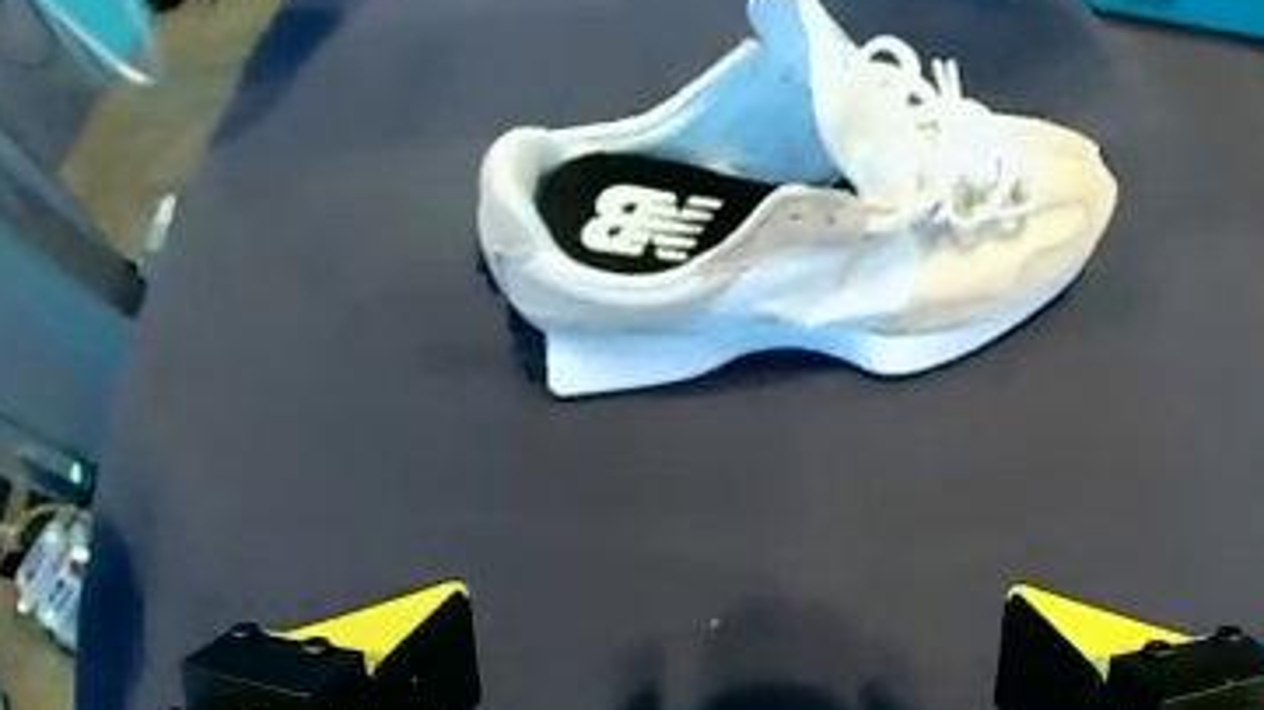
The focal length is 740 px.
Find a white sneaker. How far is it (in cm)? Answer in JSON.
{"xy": [817, 197], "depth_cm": 24.5}
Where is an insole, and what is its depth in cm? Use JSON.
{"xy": [639, 215], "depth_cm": 30.1}
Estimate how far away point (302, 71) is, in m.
0.456
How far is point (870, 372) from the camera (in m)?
0.336
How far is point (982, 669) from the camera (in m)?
0.278
